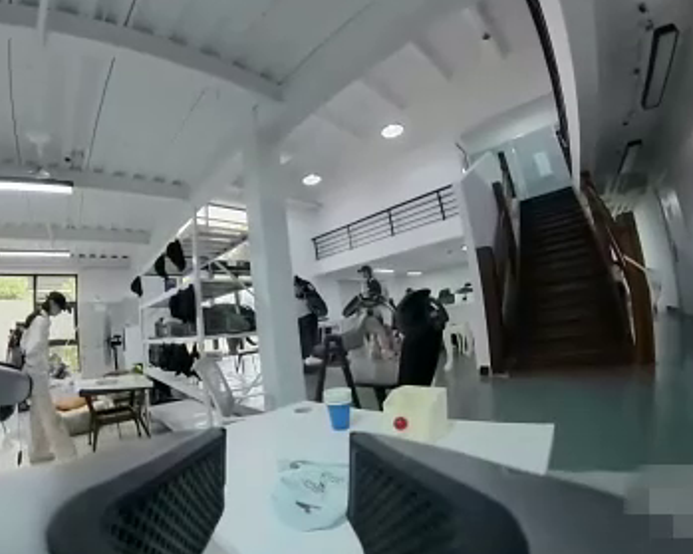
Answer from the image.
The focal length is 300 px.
What depth would a depth sensor at the camera report for point (223,209)? (in metres) A rough figure will do.
6.7
What depth would a depth sensor at the camera report for point (163,102)? (in metres) A rough figure will do.
1.9
What depth would a depth sensor at the camera report for point (521,292)? (in metres) A rough figure will do.
3.9
What depth would a depth sensor at the camera report for point (44,175)? (in metres) A rough figure will do.
1.8
